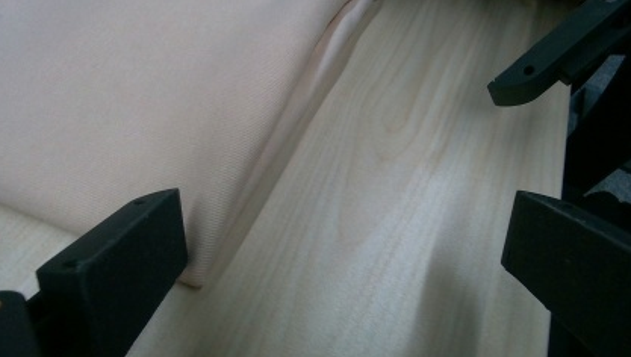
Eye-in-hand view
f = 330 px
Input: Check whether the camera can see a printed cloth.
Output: No.
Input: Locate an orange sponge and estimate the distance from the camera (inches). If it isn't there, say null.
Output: null
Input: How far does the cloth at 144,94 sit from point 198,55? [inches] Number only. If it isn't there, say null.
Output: 1.0
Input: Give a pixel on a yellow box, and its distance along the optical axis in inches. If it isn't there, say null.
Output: null
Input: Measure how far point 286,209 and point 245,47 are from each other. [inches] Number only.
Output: 2.7
